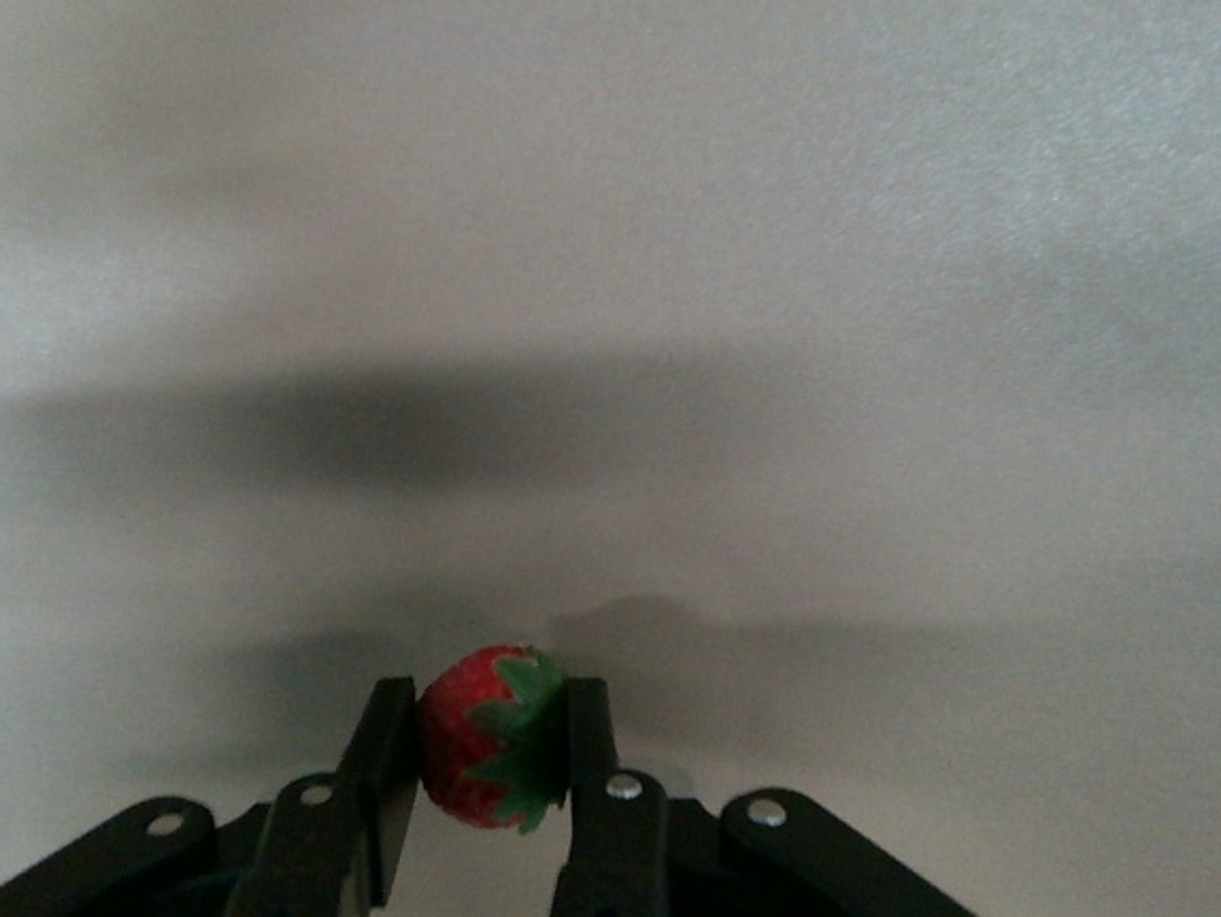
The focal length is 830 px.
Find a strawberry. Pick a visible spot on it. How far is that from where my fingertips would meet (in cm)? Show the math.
Where the fingertips would meet: pixel (491, 724), depth ≈ 16.4 cm
Strawberry: pixel (490, 718), depth ≈ 14.2 cm
Ahead = object depth - fingertip depth = 14.2 - 16.4 = -2.2 cm
Right of the fingertips ≈ 0.1 cm
Down from the fingertips ≈ -0.9 cm
Straight-line distance = sqrt(ahead^2 + right^2 + down^2) = sqrt((-2.2)^2 + 0.1^2 + (-0.9)^2) = 2.4 cm
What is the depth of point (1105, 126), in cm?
14.1
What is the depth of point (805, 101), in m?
0.152
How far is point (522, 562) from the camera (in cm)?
17.7
